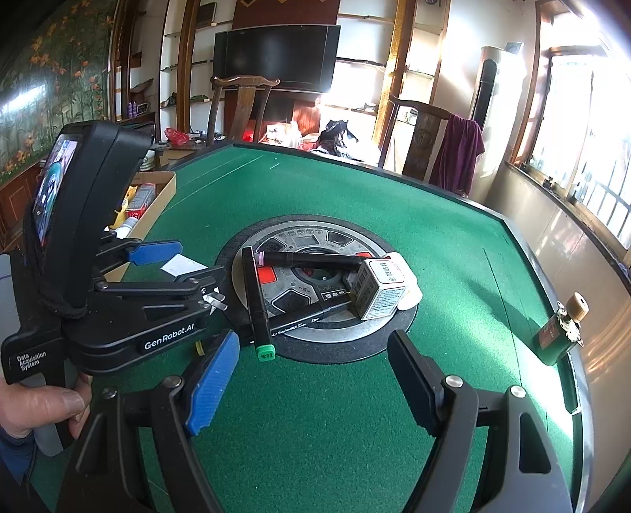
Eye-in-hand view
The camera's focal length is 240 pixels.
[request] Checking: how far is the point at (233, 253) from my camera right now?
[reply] 0.273 metres
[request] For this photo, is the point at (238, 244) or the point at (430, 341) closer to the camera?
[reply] the point at (430, 341)
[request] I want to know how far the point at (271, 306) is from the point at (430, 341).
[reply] 0.159 metres
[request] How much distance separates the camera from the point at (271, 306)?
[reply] 0.223 metres
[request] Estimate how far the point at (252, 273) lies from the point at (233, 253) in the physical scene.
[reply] 0.065 metres
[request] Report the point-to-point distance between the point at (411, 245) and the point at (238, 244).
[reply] 0.243 metres
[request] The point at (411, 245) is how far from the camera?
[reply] 0.338 metres
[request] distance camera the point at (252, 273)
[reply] 0.224 metres
